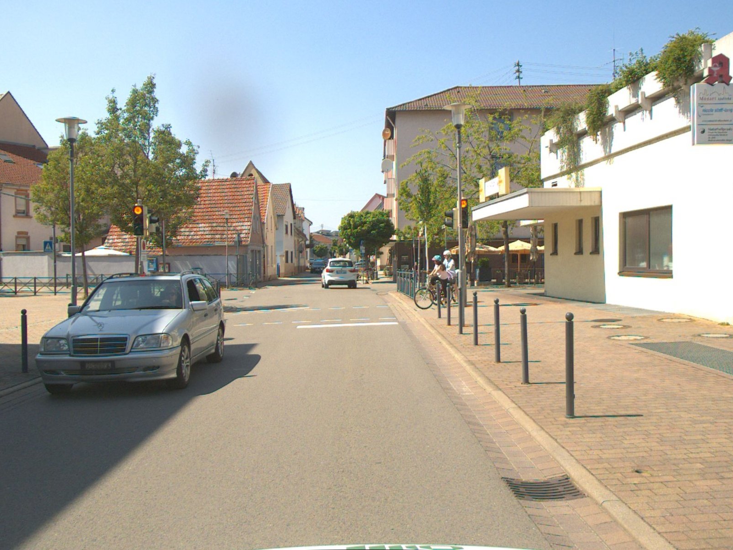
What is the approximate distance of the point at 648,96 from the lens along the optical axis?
17.2m

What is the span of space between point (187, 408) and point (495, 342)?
21.5 feet

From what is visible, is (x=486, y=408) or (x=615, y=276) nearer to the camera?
(x=486, y=408)

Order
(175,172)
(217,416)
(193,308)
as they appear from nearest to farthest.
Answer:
(217,416) → (193,308) → (175,172)

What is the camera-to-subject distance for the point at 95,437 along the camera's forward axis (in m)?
6.74

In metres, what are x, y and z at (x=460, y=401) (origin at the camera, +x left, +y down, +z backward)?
(-1.06, 1.35, -8.34)

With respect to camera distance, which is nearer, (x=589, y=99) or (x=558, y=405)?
(x=558, y=405)

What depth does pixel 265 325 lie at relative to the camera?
1828cm

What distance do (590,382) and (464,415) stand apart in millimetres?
2196

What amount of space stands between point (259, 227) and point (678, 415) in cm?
5180

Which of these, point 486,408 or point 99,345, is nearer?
point 486,408

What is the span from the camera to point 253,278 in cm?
5522

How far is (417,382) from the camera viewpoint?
31.3 ft

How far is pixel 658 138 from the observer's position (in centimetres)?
1721

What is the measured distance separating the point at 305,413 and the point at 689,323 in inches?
385

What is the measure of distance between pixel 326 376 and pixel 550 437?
4.10 meters

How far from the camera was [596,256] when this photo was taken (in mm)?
21066

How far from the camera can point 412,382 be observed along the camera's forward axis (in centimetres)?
955

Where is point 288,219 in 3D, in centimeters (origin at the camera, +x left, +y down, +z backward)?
(808, -550, -7645)

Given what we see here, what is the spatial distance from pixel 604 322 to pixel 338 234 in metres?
39.9

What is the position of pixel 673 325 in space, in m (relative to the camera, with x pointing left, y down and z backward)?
(-5.95, 0.94, -14.35)

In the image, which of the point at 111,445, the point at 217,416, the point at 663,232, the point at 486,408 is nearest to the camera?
the point at 111,445

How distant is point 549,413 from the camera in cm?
736
